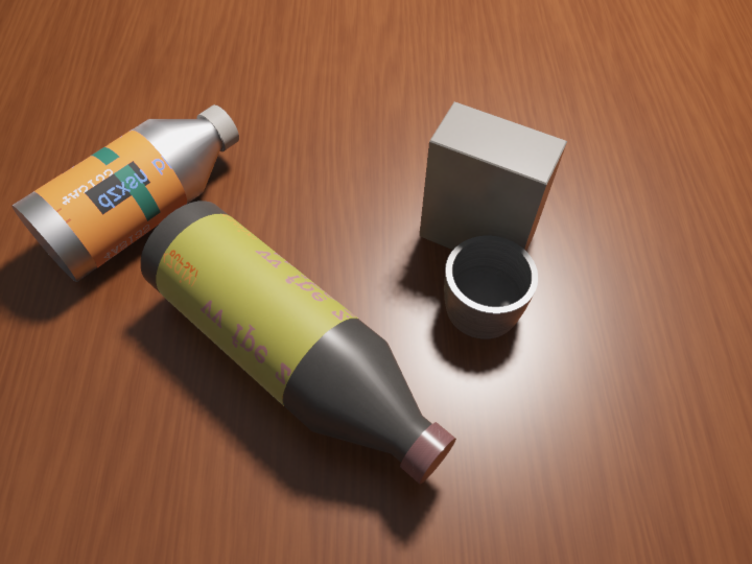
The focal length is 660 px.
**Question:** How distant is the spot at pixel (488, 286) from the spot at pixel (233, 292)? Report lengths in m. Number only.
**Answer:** 0.164

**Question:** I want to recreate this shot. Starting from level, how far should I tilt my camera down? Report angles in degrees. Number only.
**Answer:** 58

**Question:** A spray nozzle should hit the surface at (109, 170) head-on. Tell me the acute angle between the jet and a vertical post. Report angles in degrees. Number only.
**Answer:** 11

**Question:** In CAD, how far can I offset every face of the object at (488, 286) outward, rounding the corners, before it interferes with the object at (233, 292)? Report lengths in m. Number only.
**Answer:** 0.050

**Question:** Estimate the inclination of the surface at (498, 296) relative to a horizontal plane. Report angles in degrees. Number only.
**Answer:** 0

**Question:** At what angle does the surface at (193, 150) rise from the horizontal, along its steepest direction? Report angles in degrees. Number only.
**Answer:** 56

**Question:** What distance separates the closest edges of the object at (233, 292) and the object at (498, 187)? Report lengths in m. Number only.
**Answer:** 0.091

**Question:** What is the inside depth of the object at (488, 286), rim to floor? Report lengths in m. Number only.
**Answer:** 0.032

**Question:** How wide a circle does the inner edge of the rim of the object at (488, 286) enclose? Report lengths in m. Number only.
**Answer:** 0.048

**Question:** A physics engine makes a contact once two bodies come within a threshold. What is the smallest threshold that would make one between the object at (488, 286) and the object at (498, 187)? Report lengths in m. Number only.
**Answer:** 0.005

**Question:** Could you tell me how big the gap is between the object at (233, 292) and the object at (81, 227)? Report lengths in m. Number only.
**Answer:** 0.033

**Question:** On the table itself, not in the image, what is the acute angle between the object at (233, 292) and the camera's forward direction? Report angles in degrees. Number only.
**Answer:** 49

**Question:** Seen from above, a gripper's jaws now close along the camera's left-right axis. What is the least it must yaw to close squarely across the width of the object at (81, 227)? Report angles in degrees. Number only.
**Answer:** 43

